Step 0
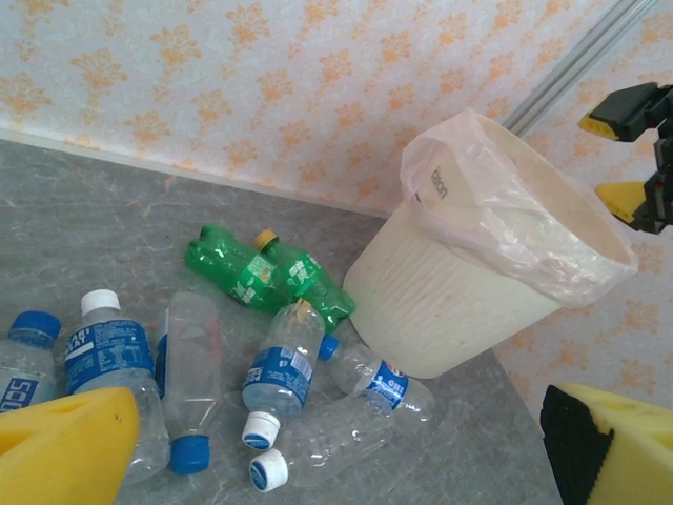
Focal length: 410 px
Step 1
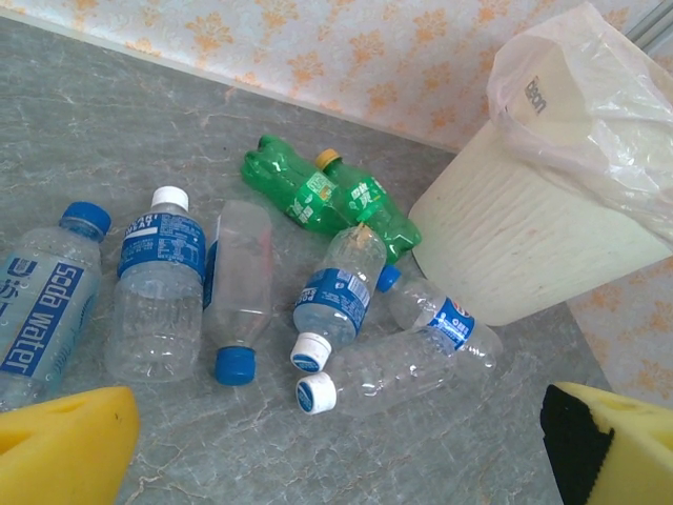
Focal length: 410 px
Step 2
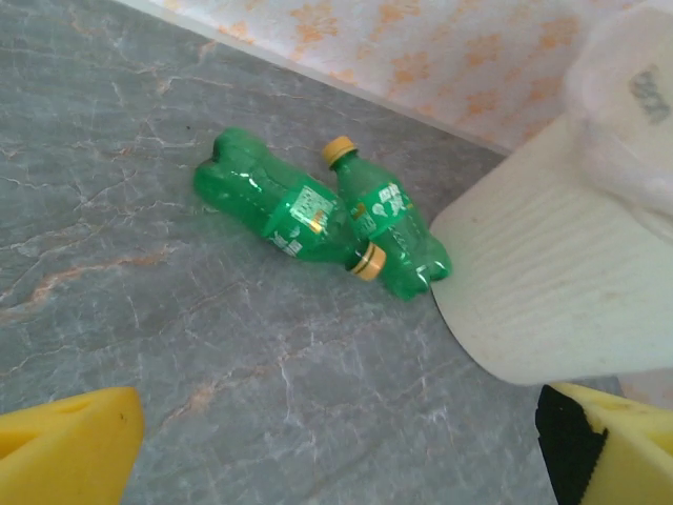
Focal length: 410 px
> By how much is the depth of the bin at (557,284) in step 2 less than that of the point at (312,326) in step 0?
154 millimetres
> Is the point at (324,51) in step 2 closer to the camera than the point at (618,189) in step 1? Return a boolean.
false
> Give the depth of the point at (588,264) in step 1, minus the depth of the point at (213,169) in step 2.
131 millimetres
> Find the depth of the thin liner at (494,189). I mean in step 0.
408 millimetres
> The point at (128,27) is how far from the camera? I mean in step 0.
471 millimetres
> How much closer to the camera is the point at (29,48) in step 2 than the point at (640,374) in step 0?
341 millimetres
